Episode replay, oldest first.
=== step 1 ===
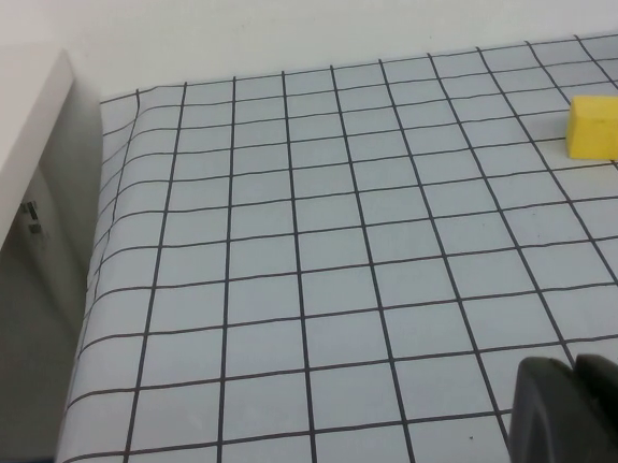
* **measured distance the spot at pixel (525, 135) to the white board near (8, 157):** 42.9 centimeters
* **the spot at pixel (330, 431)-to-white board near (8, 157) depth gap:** 14.9 centimeters
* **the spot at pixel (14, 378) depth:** 88.5 centimeters
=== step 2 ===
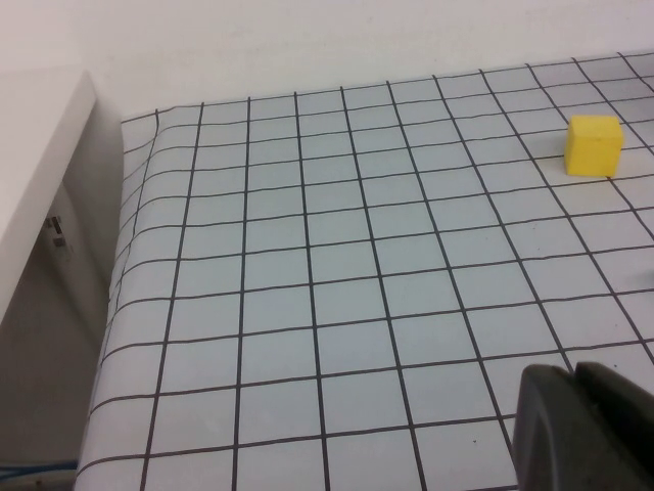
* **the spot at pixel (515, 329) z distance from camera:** 41.7 centimeters
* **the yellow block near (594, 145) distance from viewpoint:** 53.1 centimeters
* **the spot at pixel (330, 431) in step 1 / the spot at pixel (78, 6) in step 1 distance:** 49.0 centimeters
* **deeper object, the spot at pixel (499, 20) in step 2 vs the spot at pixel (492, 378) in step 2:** the spot at pixel (499, 20) in step 2
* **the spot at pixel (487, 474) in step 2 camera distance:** 33.9 centimeters
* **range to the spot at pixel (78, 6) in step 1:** 64.0 centimeters
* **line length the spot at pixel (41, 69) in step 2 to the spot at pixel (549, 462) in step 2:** 69.1 centimeters
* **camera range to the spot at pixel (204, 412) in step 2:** 37.9 centimeters
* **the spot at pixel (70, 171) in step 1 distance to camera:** 75.2 centimeters
